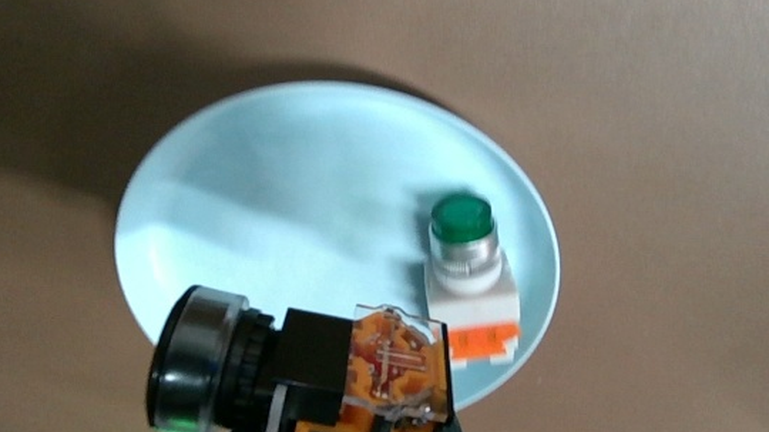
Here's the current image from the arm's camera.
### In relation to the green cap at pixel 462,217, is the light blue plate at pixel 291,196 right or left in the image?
left

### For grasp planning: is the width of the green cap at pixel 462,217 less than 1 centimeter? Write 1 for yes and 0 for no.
0

